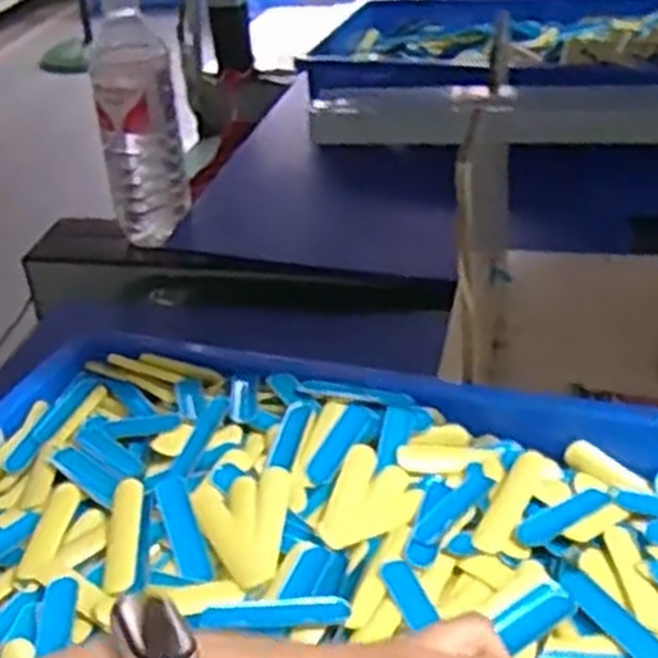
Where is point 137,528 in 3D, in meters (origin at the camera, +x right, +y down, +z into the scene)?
(-0.088, 0.091, 0.444)

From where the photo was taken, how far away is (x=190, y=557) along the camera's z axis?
436 mm

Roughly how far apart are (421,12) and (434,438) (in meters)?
0.803

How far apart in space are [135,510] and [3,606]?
0.232 feet

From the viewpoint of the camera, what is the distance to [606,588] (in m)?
0.442

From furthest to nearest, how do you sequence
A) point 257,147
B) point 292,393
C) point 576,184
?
point 257,147
point 576,184
point 292,393

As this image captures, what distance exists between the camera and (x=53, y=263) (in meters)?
0.883

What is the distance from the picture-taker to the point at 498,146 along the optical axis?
70.4 centimetres

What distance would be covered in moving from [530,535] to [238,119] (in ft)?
2.589

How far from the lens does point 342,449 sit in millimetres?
493

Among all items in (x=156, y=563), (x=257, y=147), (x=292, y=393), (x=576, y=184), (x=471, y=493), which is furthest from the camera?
(x=257, y=147)

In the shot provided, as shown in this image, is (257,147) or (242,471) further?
(257,147)

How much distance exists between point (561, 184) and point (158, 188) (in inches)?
13.71

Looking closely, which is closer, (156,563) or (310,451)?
(156,563)

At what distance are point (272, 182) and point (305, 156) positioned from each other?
46mm

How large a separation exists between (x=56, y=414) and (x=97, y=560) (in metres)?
0.130

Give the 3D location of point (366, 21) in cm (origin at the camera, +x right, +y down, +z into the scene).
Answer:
(4.4, -36.0, 115.6)

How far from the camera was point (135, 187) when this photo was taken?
2.715ft

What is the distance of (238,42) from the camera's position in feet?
3.946

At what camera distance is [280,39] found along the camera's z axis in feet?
4.786

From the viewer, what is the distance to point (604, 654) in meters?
0.412

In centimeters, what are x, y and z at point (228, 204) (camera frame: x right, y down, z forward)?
(-10.7, -13.3, 103.9)

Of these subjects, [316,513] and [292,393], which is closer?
[316,513]
